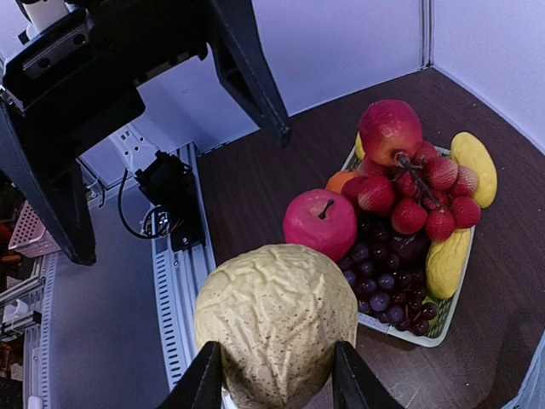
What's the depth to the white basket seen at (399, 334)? 27.2 cm
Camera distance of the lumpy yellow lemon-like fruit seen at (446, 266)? 28.1 cm
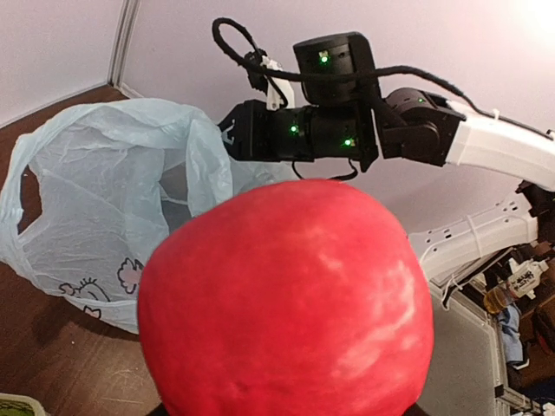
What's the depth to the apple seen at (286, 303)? 5.0 cm
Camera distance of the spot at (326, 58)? 21.9 cm
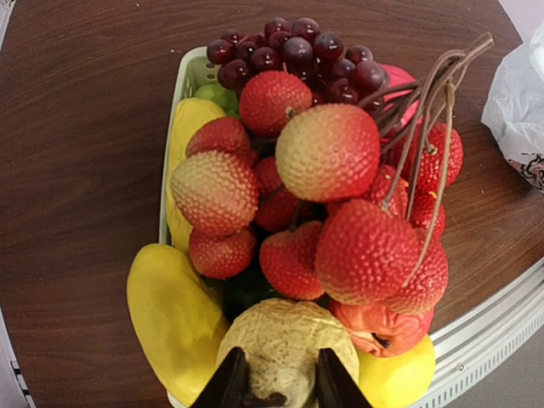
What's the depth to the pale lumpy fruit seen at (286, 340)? 9.2 cm
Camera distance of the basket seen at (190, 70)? 21.4 cm
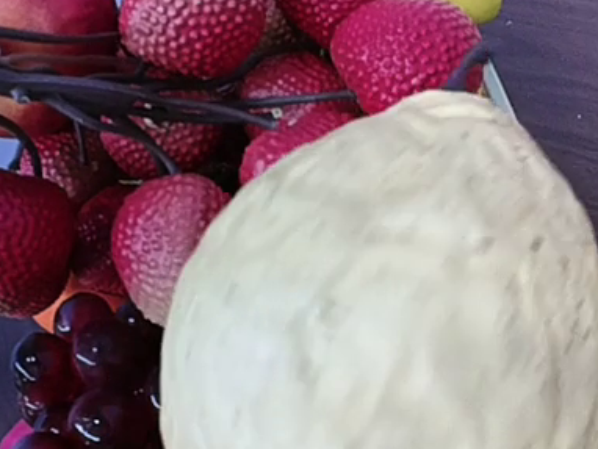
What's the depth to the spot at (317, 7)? 13.6 cm
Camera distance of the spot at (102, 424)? 11.3 cm
